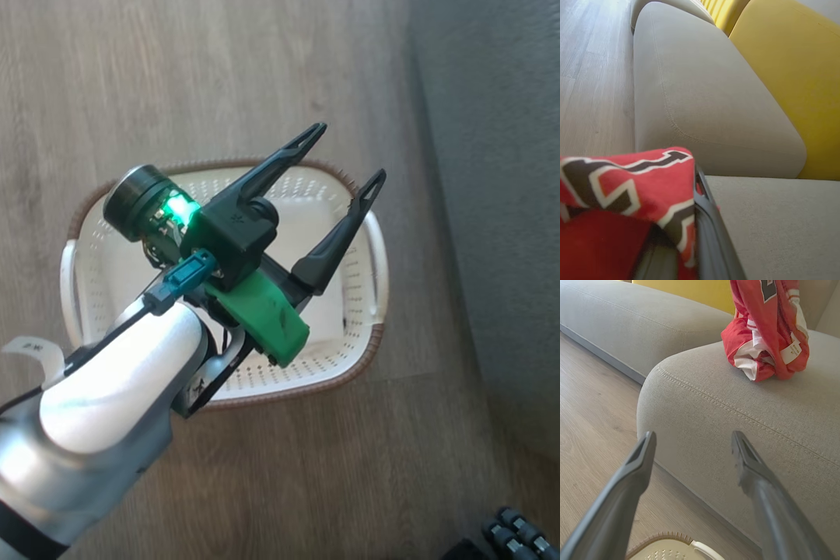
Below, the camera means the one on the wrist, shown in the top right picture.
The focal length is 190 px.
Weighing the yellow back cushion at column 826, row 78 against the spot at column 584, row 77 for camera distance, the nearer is the yellow back cushion at column 826, row 78.
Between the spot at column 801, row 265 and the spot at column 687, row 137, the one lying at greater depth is the spot at column 687, row 137.
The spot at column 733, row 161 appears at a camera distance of 575mm.
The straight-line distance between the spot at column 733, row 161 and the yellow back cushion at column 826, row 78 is 443mm.
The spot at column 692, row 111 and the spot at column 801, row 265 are 413mm apart.
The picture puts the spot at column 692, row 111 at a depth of 547mm.
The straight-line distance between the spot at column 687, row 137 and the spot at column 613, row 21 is 1688mm.
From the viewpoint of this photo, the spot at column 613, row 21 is 1614mm away.
